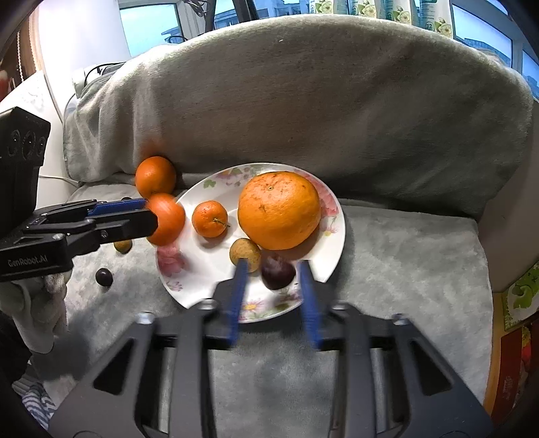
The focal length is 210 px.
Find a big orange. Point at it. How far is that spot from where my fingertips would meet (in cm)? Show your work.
Where the fingertips would meet: at (272, 270), depth ≈ 12.9 cm
Big orange: at (279, 204), depth ≈ 15.3 cm
Forward = object depth - fingertip depth = 15.3 - 12.9 = 2.4 cm
Right of the fingertips ≈ 0.5 cm
Down from the fingertips ≈ -4.3 cm
Straight-line distance = sqrt(forward^2 + right^2 + down^2) = sqrt(2.4^2 + 0.5^2 + (-4.3)^2) = 4.9 cm
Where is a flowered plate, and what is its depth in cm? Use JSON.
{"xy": [193, 263], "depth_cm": 18.3}
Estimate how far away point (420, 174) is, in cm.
16.6
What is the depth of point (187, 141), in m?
0.229
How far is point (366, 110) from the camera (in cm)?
14.8
